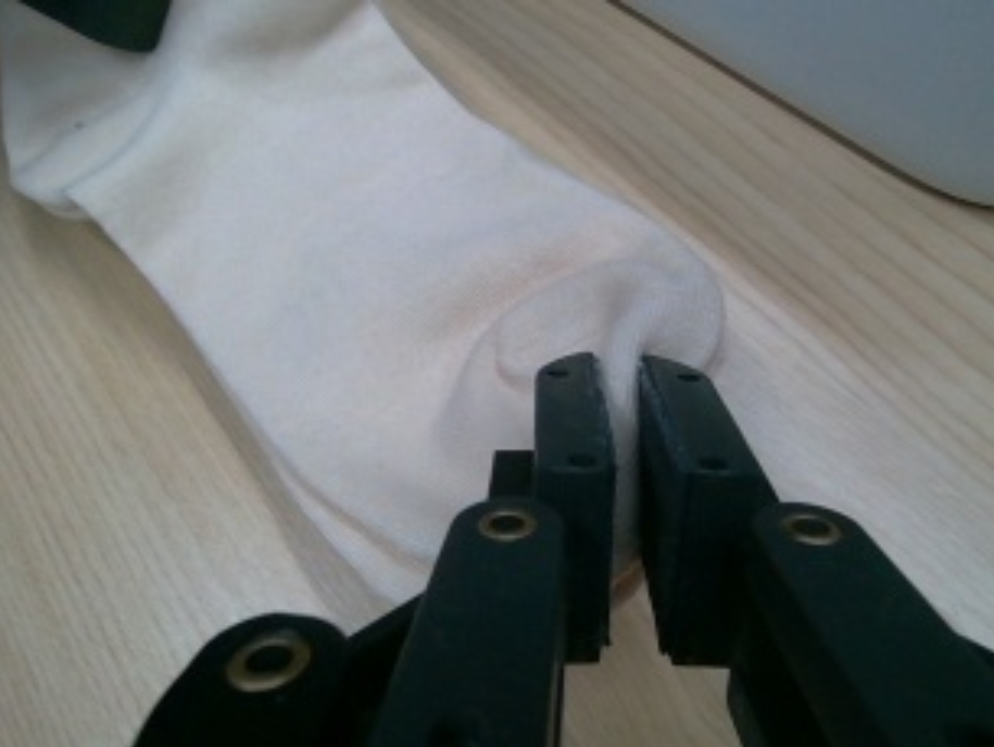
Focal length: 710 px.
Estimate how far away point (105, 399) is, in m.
0.153
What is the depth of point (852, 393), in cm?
13.9
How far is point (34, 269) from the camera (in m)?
0.173
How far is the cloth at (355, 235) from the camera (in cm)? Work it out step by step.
Physical size ≈ 8.2 cm
Endpoints: (215, 376), (473, 118)
Apparent size = √((473 - 215)² + (376 - 118)²) = 365 px
Distance = focal length · physical size / apparent size = 710 · 8.2 / 365 = 16.0 cm
